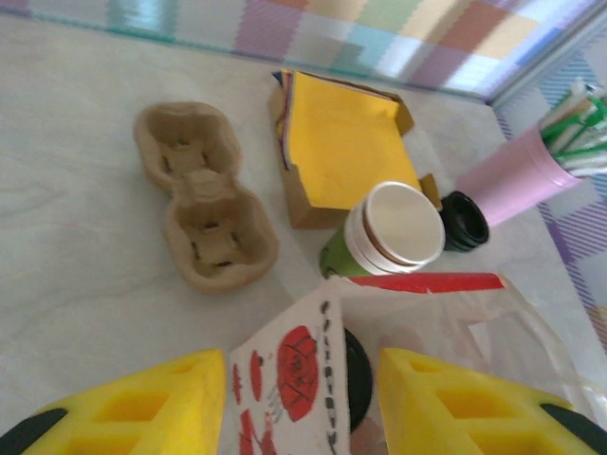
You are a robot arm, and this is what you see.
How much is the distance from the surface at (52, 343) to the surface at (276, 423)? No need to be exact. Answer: Around 23 centimeters.
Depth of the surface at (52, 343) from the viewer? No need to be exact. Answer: 33 centimeters or so.
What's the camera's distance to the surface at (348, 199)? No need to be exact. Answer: Somewhere near 48 centimeters.
